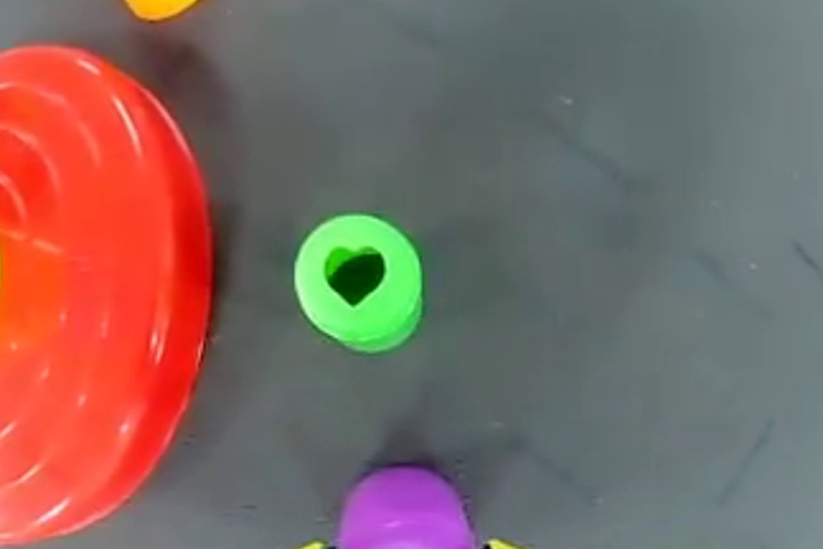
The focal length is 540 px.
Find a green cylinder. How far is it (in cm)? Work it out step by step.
Position in the image: (354, 260)
Edge pixels: (295, 283), (420, 283)
Size in pixels = 420 - 295 = 125 px
Actual size ≈ 2.3 cm
Depth = focal length · actual size / size in pixels = 540 · 2.3 / 125 = 9.9 cm
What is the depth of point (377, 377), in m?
0.149
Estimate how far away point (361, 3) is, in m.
0.147
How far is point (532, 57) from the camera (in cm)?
14.9
